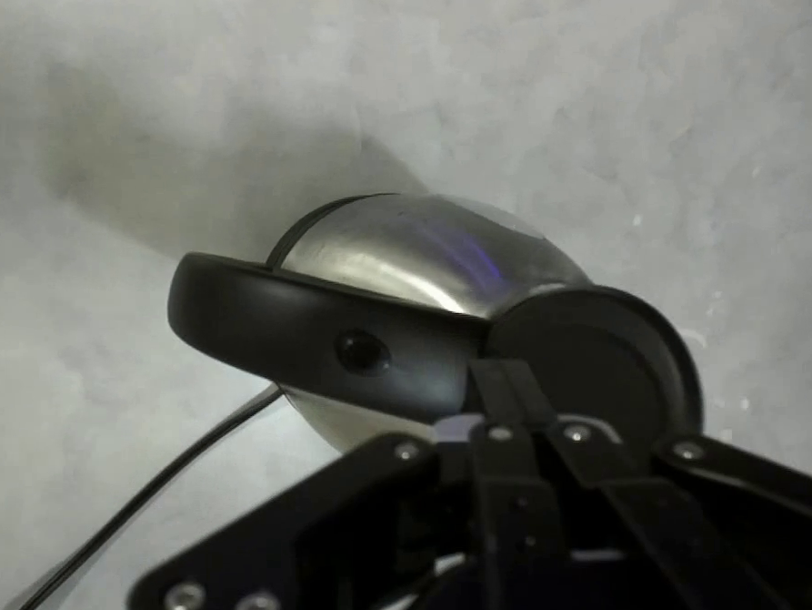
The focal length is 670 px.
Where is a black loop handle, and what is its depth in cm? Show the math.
Position in the image: (348, 344)
Endpoints: (309, 392), (336, 284)
Apparent size = √((336 - 309)² + (392 - 284)²) = 111 px
Actual size ≈ 3.8 cm
Distance from the camera = focal length × actual size / apparent size = 670 × 3.8 / 111 = 22.9 cm
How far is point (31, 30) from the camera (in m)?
0.369
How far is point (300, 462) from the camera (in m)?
0.468
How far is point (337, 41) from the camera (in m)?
0.422
